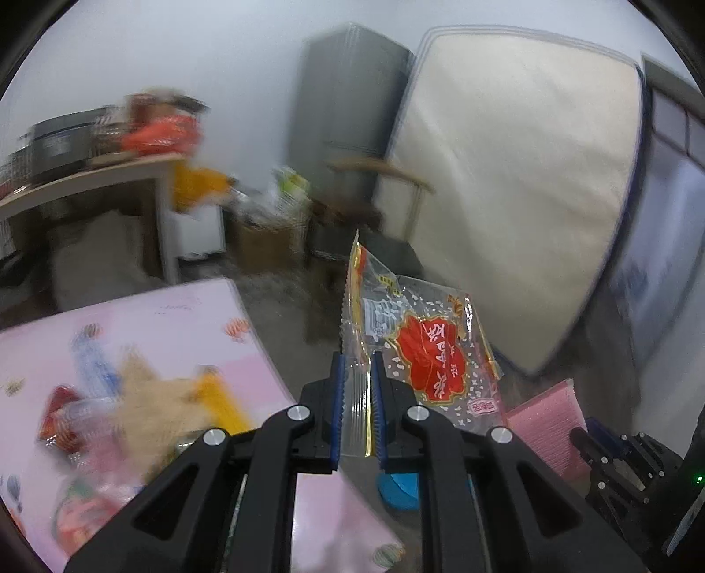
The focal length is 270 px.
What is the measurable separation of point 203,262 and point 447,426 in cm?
171.0

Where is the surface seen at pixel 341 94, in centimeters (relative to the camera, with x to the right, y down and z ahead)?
(-6.8, -124.1, 133.0)

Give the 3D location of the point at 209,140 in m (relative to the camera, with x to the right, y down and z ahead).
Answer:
(-1.046, -1.135, 1.530)

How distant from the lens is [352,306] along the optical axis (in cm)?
15.0

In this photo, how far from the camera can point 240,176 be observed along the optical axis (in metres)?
1.835

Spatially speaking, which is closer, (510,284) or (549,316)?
(549,316)

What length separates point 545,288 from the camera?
1.028 meters

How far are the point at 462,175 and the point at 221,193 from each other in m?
1.473

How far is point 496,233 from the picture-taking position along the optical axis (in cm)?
118.3

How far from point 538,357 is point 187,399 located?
55.33 inches

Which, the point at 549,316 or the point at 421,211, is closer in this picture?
the point at 549,316

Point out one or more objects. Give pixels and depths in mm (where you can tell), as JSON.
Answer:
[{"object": "pink tabletop", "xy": [185, 318], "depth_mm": 420}, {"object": "clear wrapper", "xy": [422, 347]}]

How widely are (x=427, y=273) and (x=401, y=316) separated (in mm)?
1452

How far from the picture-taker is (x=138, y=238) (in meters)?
1.012

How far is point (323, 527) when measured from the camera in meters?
0.210

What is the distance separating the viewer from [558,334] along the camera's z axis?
1.000 meters

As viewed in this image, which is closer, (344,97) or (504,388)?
(504,388)

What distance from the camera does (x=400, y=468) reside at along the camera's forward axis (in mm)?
70
